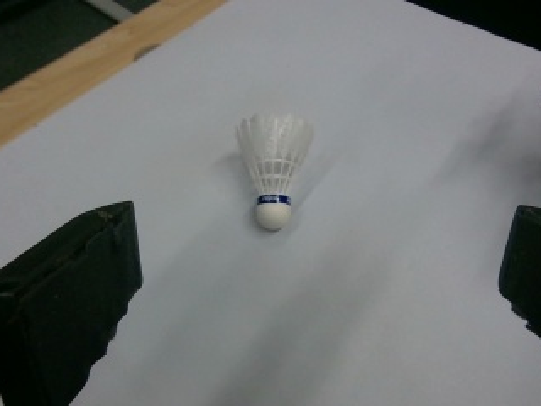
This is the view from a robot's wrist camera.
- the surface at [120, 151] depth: 32.2 cm.
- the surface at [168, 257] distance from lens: 26.9 cm.
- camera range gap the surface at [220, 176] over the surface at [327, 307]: 5.8 cm.
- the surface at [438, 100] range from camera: 35.8 cm.
